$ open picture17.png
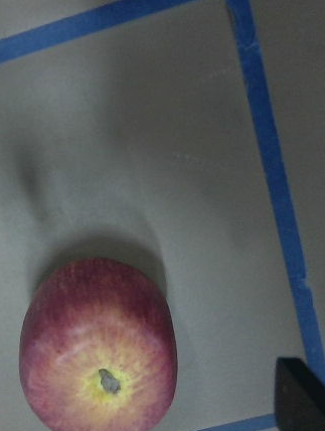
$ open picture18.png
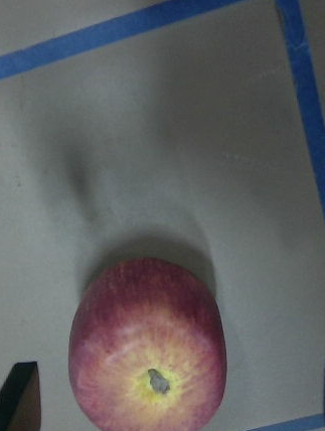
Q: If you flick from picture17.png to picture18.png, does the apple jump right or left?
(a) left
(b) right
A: (b) right
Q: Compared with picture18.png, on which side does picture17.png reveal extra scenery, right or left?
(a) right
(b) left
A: (a) right
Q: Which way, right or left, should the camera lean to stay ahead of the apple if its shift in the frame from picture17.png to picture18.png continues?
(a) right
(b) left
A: (a) right
